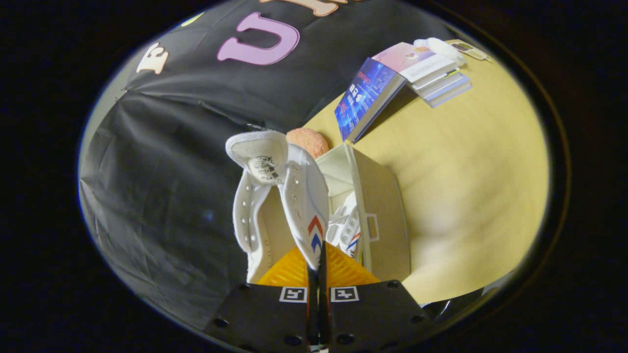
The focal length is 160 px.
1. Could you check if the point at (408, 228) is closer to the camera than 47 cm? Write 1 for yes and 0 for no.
1
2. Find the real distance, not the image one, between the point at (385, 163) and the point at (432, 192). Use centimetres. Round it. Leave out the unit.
15
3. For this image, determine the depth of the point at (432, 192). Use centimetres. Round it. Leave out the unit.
26
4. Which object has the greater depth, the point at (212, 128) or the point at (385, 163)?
point at (212, 128)
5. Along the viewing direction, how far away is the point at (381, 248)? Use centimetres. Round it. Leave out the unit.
19
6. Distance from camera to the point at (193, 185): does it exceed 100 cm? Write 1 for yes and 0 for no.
0
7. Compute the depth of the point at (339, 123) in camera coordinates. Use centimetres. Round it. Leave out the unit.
47
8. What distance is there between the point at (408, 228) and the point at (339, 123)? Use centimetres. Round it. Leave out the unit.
39
